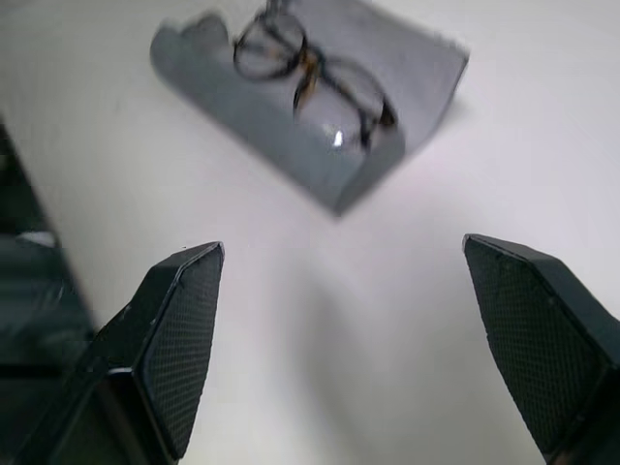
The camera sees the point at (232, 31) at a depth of 281 mm.
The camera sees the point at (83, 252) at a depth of 184 mm.
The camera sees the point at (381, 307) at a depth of 168 mm.
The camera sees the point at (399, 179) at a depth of 212 mm.
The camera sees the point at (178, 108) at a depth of 240 mm.
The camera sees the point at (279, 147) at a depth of 190 mm.
